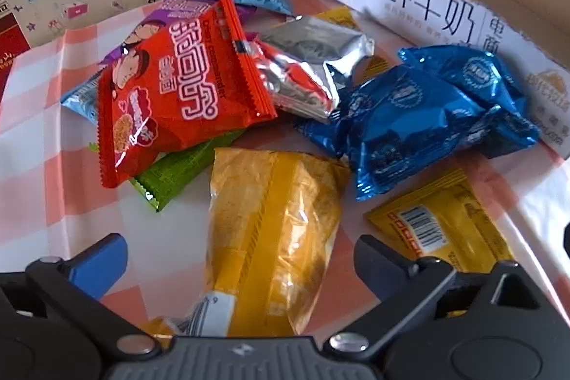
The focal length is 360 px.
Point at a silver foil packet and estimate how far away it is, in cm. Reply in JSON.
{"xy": [307, 59], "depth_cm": 19.1}
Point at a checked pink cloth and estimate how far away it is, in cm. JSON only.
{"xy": [47, 202], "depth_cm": 21.1}
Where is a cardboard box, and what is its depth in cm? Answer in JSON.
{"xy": [434, 8], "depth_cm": 22.5}
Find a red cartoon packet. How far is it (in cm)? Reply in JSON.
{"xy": [191, 85], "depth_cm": 18.1}
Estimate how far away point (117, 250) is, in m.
0.12
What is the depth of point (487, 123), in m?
0.16
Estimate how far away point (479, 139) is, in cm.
16.6
